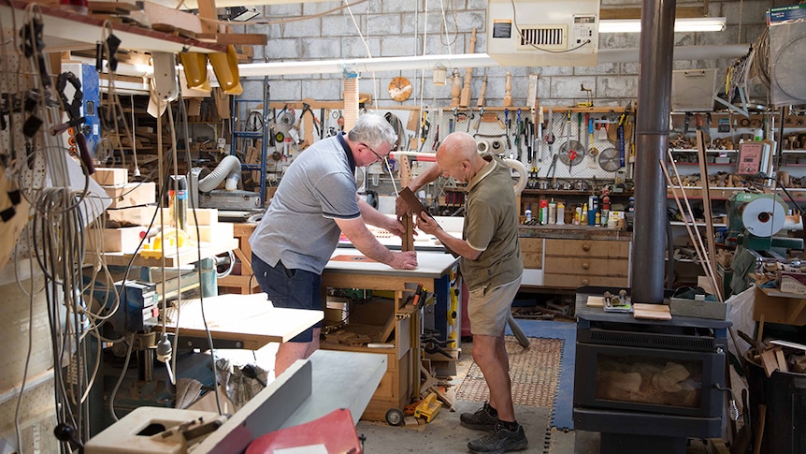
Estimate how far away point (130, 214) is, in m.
2.99
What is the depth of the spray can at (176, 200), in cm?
300.6
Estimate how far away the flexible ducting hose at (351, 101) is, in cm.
450.8
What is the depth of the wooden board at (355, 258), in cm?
421.1
